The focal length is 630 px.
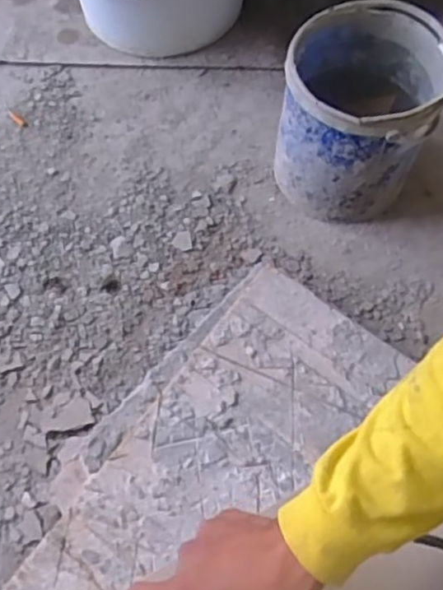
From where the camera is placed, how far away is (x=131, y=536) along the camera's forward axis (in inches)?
22.15

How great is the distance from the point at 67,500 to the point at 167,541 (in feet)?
0.34

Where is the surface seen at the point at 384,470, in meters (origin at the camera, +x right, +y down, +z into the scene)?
(0.095, 0.102, 0.396)

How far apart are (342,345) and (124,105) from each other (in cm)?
44.2

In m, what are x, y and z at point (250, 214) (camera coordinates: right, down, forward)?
(0.036, -0.100, 0.777)

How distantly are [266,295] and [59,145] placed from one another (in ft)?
1.17

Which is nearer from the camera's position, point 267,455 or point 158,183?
point 267,455

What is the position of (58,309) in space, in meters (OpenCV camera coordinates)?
(-0.186, 0.016, 0.717)

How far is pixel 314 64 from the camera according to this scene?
724mm

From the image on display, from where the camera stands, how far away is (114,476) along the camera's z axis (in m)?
0.58

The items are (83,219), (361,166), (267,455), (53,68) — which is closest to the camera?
(267,455)

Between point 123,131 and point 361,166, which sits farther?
point 123,131

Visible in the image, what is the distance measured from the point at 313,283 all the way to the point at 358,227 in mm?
96

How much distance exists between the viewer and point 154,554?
0.56 meters

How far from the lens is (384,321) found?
2.361 ft

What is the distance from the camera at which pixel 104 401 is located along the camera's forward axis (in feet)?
2.21

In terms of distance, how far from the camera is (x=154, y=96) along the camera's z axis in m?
0.85

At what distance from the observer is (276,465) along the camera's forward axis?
0.60 m

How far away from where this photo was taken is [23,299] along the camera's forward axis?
28.32 inches

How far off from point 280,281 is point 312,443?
167 mm

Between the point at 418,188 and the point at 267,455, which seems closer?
the point at 267,455

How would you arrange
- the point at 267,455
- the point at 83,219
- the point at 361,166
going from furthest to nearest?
the point at 83,219 → the point at 361,166 → the point at 267,455

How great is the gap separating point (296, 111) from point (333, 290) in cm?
20.8
